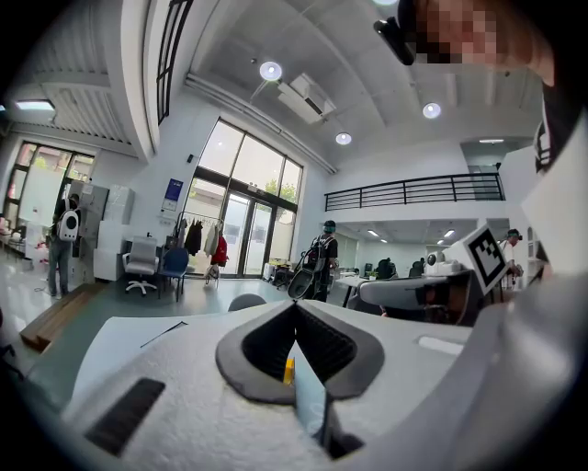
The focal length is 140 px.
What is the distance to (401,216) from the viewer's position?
147.78 inches

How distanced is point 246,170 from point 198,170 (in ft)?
4.587

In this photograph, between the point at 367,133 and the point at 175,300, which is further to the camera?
the point at 367,133

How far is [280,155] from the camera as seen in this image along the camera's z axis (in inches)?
189.14

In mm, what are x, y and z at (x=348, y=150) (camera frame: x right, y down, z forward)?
(2404, -3585, 5389)

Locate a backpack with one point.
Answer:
(322,262)

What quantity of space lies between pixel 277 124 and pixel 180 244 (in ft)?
14.007

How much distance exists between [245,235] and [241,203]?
92.5 centimetres

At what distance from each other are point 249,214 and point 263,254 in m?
1.328

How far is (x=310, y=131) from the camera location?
4.827 metres

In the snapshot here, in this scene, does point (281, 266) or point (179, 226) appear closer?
point (179, 226)

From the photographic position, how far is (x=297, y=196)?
5331 millimetres

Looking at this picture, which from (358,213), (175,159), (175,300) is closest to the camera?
(175,300)

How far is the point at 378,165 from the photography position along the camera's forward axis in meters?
4.464

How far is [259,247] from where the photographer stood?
14.036ft

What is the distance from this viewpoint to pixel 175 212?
243.5 cm

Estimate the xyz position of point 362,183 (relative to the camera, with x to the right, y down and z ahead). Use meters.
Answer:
(2.608, -1.838, 4.838)

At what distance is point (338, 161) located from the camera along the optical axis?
5.699 meters
